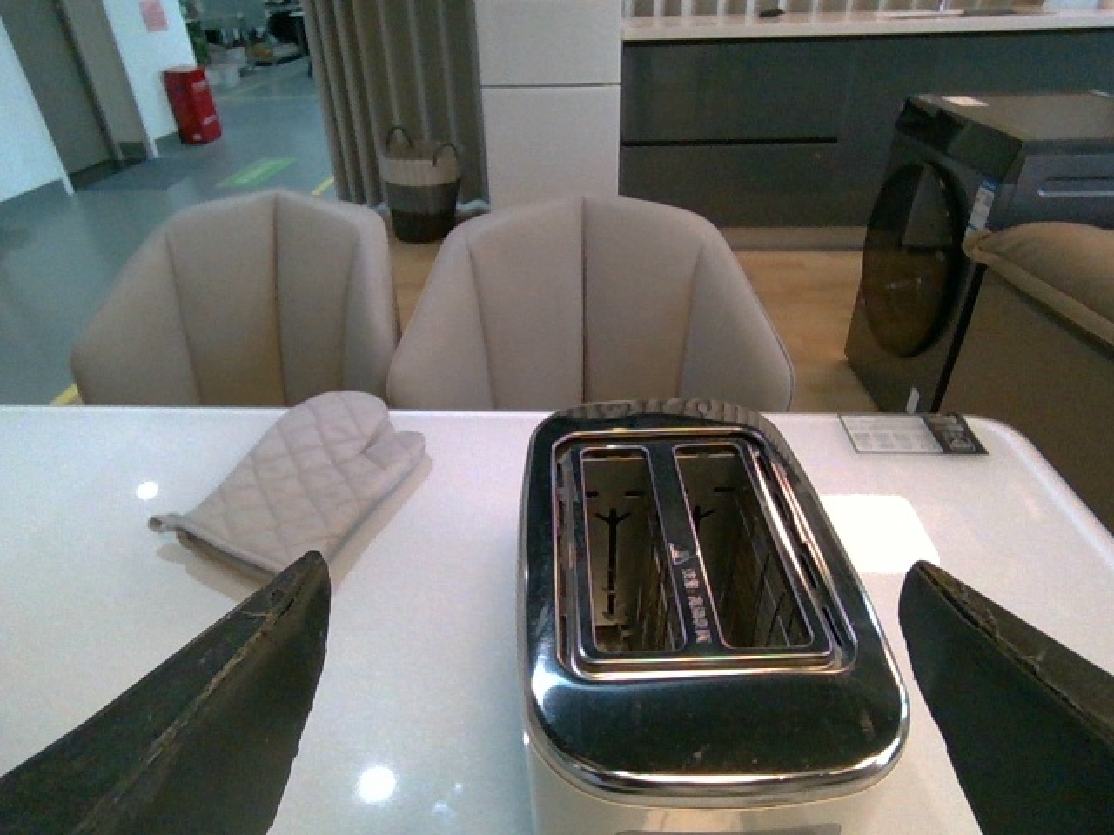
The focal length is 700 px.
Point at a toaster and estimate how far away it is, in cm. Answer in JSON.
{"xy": [714, 688], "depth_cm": 26.3}
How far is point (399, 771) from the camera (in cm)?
43.3
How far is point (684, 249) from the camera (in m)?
0.881
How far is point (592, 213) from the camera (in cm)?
89.5
